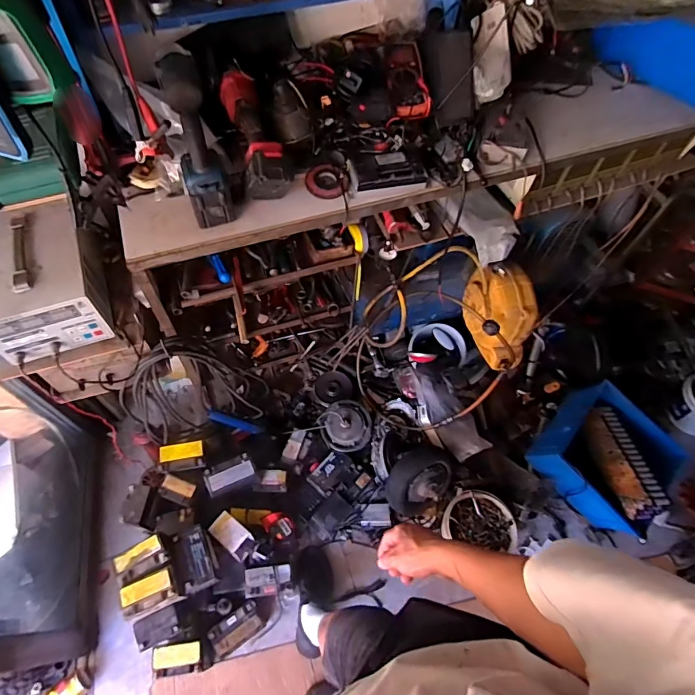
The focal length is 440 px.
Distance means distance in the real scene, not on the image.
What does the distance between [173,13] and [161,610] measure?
133.2 cm

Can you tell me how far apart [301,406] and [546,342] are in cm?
91.9

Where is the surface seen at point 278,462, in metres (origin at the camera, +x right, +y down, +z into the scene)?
(-0.239, 0.384, 1.427)

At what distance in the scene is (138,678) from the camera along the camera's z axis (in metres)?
1.18

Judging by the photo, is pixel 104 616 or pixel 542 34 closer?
pixel 542 34

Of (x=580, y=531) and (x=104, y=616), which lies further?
(x=580, y=531)

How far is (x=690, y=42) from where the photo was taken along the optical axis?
1.10 m

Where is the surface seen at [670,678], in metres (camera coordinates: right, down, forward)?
(0.176, 0.183, 0.255)

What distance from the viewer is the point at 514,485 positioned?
146.4 centimetres

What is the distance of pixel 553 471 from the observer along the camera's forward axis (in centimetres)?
142.0

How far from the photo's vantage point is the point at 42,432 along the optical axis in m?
1.27

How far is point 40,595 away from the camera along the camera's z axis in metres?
1.15

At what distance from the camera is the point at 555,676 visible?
0.43 metres

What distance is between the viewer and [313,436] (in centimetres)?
150.7

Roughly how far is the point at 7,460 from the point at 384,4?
162.2 centimetres

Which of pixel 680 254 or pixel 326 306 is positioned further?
pixel 680 254

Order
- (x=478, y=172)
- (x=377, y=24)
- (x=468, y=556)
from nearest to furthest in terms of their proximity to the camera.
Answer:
(x=468, y=556) < (x=478, y=172) < (x=377, y=24)

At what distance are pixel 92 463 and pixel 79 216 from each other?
1101mm

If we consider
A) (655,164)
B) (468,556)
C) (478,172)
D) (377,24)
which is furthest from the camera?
(655,164)

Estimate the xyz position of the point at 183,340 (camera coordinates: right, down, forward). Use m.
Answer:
(-0.431, -0.016, 1.094)

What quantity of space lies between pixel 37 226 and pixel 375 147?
0.69m

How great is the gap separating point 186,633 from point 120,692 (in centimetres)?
24.3

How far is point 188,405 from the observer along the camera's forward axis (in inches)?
64.35
